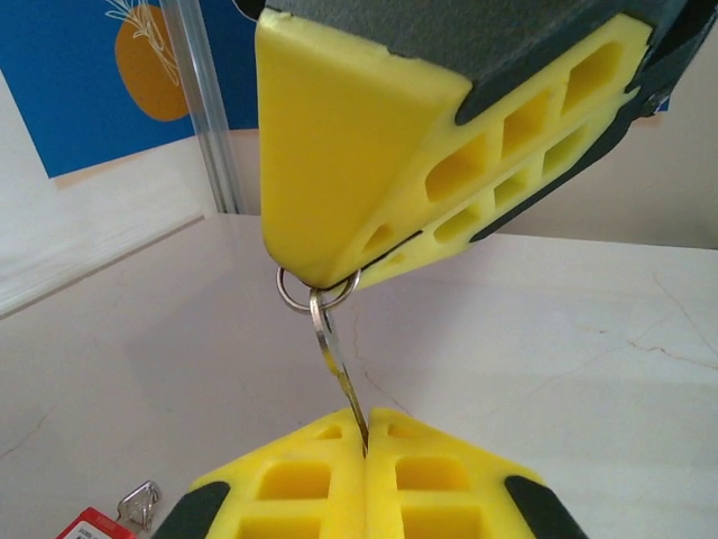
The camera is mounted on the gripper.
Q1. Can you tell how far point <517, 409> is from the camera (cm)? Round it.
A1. 29 cm

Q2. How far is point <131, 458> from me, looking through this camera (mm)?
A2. 290 mm

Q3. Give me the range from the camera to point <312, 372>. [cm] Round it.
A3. 35 cm

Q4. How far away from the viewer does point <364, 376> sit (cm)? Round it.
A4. 34 cm

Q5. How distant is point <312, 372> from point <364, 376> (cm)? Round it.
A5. 4 cm

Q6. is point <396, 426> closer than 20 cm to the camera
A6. yes

